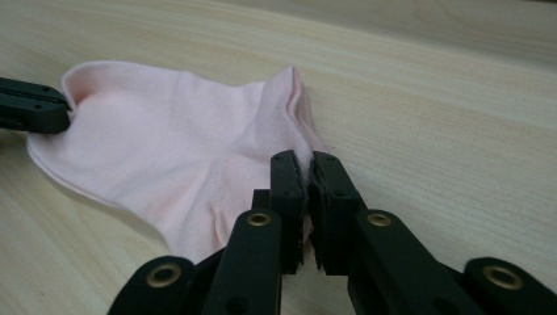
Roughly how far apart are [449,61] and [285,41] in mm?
91

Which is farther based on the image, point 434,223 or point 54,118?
point 54,118

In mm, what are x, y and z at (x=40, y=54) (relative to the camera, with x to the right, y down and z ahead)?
(-206, -90, 245)

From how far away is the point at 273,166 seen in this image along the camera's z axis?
9.0cm

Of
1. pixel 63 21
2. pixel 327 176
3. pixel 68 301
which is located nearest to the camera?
pixel 327 176

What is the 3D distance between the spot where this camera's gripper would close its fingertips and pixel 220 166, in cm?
3.3

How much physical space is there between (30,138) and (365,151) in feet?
0.619

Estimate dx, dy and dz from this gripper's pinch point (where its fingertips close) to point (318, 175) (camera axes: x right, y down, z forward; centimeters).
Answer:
(0.4, -0.3, -2.5)

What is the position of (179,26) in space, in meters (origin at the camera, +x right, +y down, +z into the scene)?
(-0.073, -0.098, 0.211)

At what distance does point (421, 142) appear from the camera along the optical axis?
4.92 inches

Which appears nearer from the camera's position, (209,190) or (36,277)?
(209,190)

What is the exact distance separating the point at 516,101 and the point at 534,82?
1.3cm

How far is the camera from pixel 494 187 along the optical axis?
4.32 inches

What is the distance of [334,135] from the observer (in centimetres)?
13.7

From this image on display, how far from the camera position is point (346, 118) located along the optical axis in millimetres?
140

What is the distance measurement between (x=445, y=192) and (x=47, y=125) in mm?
206

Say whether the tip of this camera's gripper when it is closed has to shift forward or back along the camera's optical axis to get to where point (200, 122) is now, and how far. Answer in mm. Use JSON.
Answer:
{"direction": "forward", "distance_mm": 26}

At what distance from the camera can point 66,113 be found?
0.167 m

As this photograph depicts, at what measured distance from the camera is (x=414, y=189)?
0.117m

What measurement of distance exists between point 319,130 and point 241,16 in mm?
114

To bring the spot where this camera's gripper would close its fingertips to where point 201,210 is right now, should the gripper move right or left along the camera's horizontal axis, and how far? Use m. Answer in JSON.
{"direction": "left", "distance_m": 0.036}

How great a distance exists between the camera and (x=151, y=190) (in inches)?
4.66

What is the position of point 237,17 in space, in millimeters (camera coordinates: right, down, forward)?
(-28, -98, 199)

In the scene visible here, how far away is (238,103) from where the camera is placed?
5.52 inches

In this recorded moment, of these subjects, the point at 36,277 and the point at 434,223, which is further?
the point at 36,277

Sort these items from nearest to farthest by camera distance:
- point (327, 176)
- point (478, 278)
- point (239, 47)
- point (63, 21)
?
point (478, 278)
point (327, 176)
point (239, 47)
point (63, 21)

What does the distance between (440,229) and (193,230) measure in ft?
0.300
